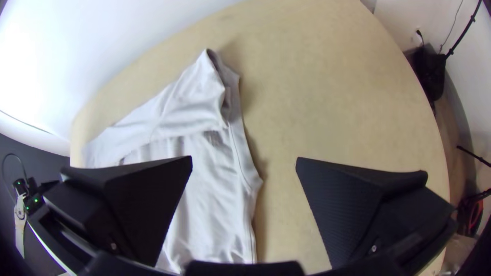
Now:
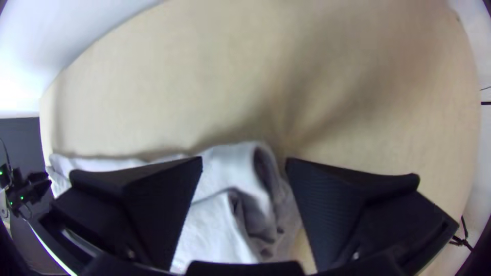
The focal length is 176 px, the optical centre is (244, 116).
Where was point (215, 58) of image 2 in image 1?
[203, 44]
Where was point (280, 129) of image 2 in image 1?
[226, 55]
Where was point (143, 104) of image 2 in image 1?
[173, 69]
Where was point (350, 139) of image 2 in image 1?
[254, 49]
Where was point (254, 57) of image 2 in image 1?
[216, 40]
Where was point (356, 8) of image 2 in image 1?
[253, 12]
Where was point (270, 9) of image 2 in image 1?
[221, 25]
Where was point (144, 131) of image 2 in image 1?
[172, 79]
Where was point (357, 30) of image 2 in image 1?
[252, 19]
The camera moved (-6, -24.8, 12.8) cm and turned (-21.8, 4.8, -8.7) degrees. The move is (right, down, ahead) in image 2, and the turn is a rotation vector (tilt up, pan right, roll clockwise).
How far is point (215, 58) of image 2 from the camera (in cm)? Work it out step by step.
Same point in image 1: (203, 44)
Lens distortion: too large to triangulate
Depth by eye ≈ 14.0 cm
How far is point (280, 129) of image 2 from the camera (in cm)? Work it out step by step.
Same point in image 1: (226, 55)
Lens distortion: small
Without the rotation = (226, 55) rotated by (21.8, -4.8, 8.7) degrees = (222, -42)
Parallax in y = -42 - 129 = -171 px
Pixels from centre = -42 - 116 = -158 px
Depth = (focal length * move down - pixels from centre * move ahead) / parallax = (176 * (-24.8) - (-158) * 12.8) / (-171) = (-4364.8 - (-2022.4)) / (-171) = -2342.4 / (-171) = 13.7 cm
